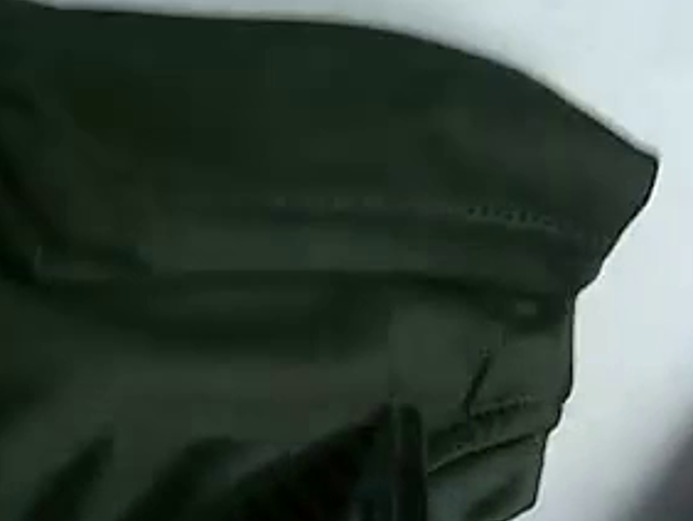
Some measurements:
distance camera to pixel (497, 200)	21 cm.
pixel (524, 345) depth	22 cm.
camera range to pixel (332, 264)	21 cm.
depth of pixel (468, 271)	21 cm.
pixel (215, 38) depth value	21 cm.
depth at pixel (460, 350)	21 cm.
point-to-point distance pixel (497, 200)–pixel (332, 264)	3 cm.
